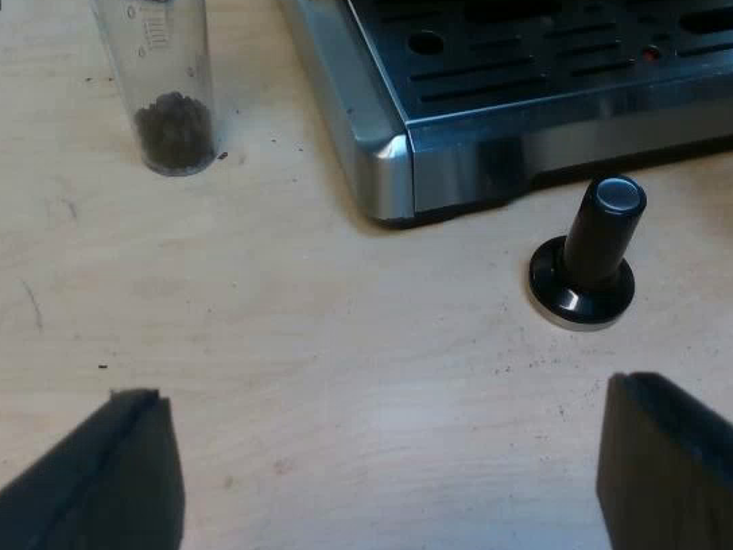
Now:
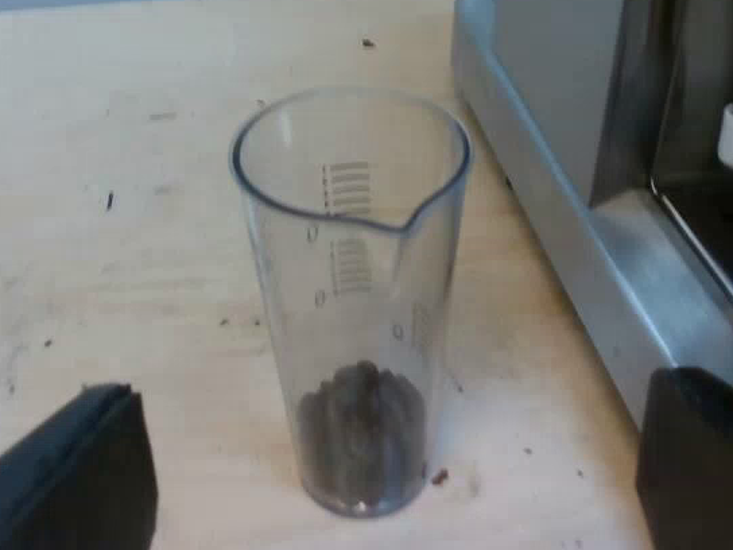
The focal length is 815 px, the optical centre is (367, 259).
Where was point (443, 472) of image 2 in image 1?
[225, 153]
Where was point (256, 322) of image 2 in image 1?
[110, 79]
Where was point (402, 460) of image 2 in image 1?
[195, 140]
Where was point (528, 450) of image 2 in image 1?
[274, 140]
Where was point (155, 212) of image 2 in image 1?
[33, 11]
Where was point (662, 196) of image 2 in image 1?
out of view
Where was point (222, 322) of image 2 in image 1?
[87, 79]
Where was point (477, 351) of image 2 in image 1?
[249, 91]
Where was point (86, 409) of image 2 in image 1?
on the gripper
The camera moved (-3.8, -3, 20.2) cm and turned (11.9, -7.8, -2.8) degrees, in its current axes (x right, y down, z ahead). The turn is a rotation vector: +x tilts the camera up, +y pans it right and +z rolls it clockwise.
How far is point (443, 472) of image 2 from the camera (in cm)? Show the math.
In image 1: (225, 153)
Lens distortion: small
With the camera's turn undone = (225, 153) rotated by (-11.9, 7.8, 2.8) degrees = (339, 319)
Parallax in y = 319 - 472 = -153 px
Pixels from centre = 319 - 259 = 60 px
Depth = (focal length · move down - pixels from centre · move ahead) / parallax = (815 · (-3) - 60 · 20.2) / (-153) = (-2445 - 1212) / (-153) = -3657 / (-153) = 23.9 cm
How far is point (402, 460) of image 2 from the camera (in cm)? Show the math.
In image 1: (195, 140)
Lens distortion: small
With the camera's turn undone = (195, 140) rotated by (-11.9, 7.8, 2.8) degrees = (311, 306)
Parallax in y = 306 - 460 = -154 px
Pixels from centre = 306 - 259 = 47 px
Depth = (focal length · move down - pixels from centre · move ahead) / parallax = (815 · (-3) - 47 · 20.2) / (-154) = (-2445 - 949.4) / (-154) = -3394.4 / (-154) = 22.0 cm
